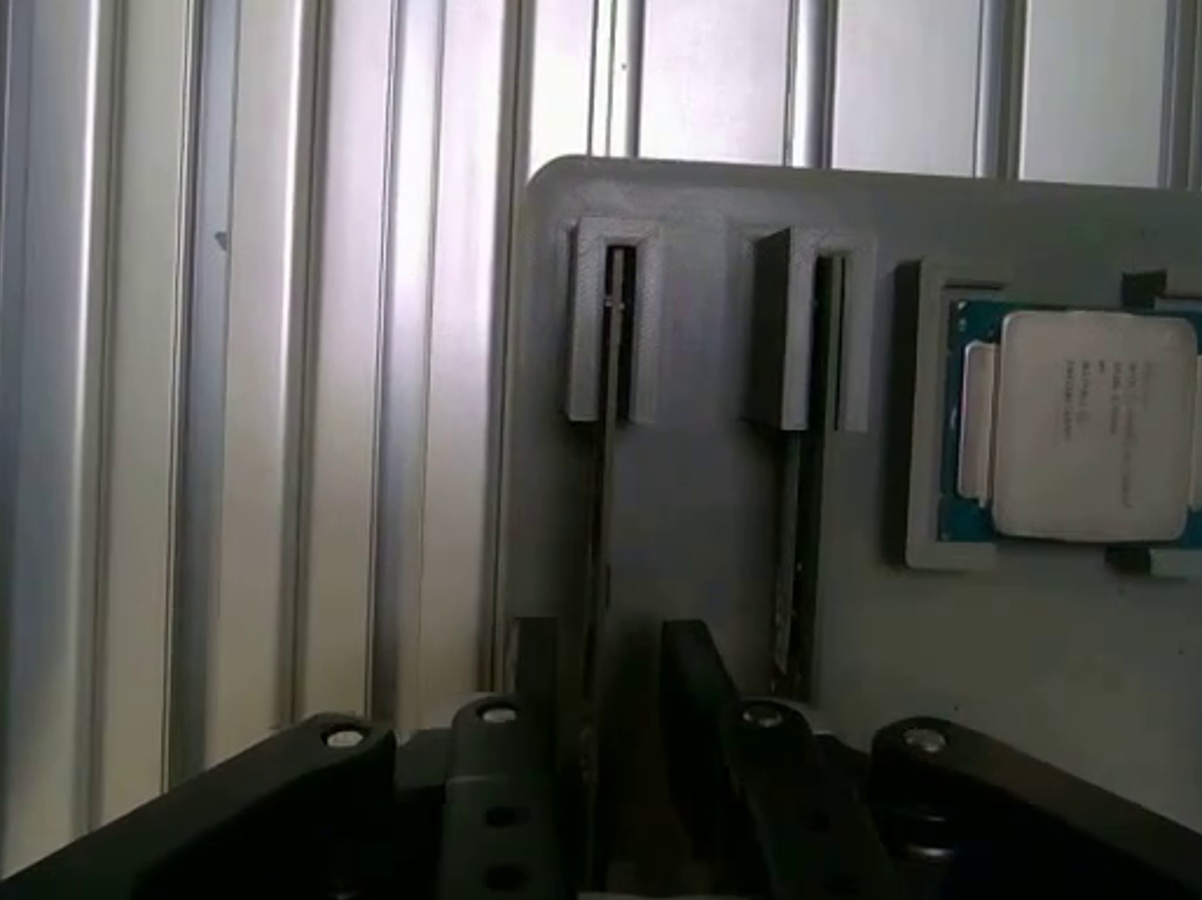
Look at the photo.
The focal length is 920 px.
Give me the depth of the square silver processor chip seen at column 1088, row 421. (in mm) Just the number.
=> 167
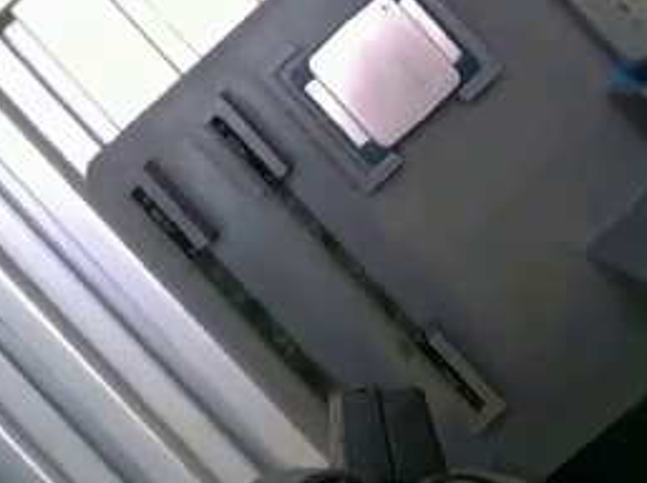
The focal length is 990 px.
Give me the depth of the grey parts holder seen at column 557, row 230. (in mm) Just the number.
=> 356
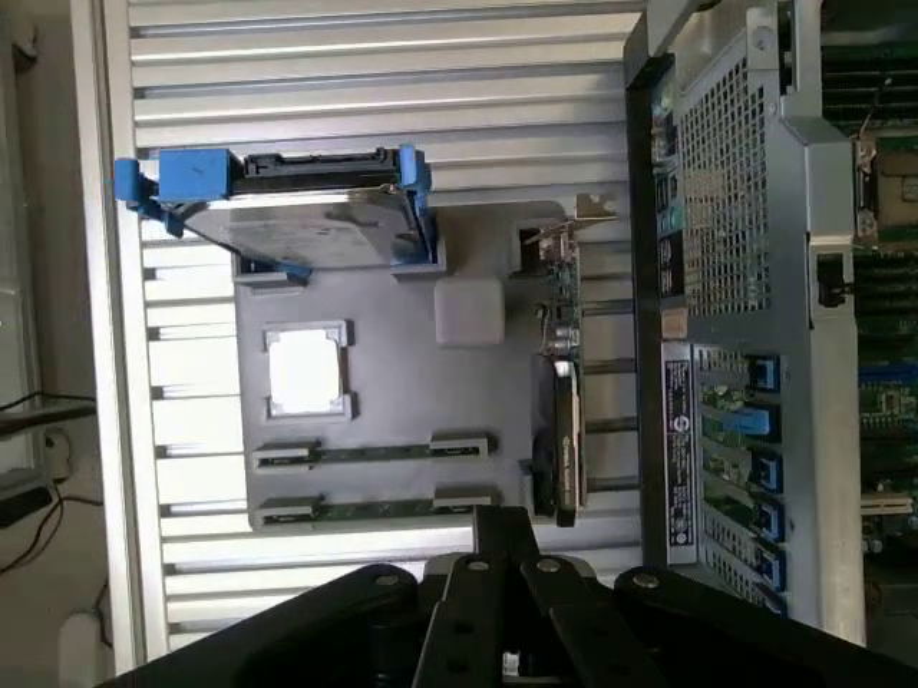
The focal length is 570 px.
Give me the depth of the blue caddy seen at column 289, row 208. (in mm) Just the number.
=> 229
